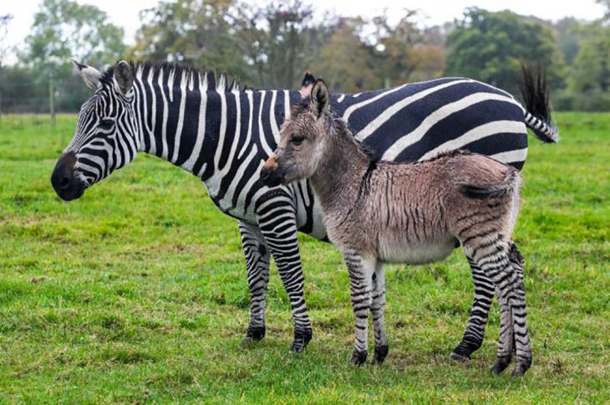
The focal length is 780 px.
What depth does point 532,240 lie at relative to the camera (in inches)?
440

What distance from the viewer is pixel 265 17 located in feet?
90.1

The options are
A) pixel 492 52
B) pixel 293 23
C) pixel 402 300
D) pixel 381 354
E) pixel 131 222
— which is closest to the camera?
pixel 381 354

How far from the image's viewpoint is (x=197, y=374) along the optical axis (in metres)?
6.04

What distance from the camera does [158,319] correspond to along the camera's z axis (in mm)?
7676

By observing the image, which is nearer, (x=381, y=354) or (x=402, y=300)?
(x=381, y=354)

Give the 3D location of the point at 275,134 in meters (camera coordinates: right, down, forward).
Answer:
(-0.26, -0.60, 6.91)

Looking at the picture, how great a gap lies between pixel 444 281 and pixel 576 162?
1014cm

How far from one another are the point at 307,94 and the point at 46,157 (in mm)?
12477

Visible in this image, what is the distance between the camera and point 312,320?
7863 mm

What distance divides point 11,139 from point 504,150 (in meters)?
16.2

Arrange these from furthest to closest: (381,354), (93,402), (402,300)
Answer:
(402,300) > (381,354) > (93,402)

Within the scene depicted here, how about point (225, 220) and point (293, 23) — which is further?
point (293, 23)

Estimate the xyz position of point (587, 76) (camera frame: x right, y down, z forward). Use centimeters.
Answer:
(1708, -759, 4734)

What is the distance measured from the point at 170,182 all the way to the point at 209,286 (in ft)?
20.0

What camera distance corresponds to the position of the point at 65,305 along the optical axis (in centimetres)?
797

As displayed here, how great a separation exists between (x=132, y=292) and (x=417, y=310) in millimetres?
3110

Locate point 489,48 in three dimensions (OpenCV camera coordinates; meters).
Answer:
(10.99, -9.14, 46.75)

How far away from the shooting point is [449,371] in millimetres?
6324

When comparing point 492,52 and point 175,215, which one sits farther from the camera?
point 492,52

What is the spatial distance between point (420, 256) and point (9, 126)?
20748 mm

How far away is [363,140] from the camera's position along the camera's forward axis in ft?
22.7

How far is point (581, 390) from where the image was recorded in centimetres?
572
